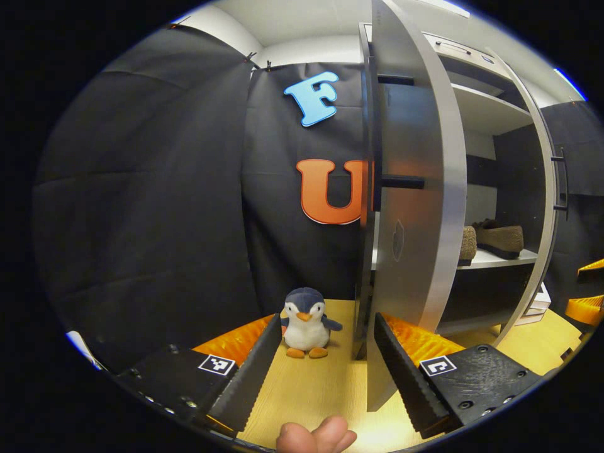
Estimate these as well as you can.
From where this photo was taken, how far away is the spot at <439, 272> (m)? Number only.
0.112
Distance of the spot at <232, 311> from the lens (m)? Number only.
0.753
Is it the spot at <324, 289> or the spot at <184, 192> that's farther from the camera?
spot at <324, 289>
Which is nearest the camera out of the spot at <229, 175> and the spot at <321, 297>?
spot at <321, 297>
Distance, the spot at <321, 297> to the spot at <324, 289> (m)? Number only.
0.418
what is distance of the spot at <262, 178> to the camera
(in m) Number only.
0.817
